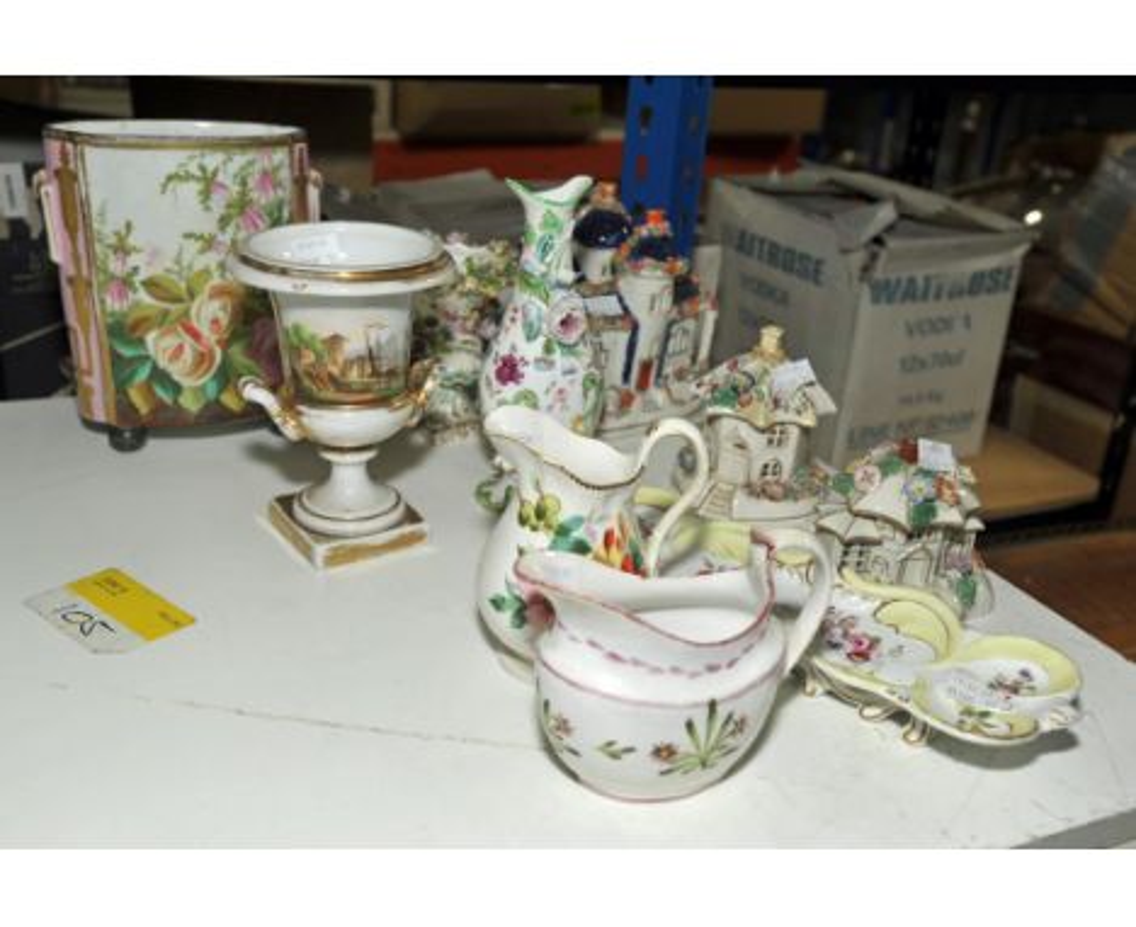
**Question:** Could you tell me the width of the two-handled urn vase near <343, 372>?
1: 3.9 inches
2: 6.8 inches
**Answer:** 1

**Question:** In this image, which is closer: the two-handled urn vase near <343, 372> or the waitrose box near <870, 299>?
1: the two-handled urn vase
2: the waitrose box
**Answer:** 1

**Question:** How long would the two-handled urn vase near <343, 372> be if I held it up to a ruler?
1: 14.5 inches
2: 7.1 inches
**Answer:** 2

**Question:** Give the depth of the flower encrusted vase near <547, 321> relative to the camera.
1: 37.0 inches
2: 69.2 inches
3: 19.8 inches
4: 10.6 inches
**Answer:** 1

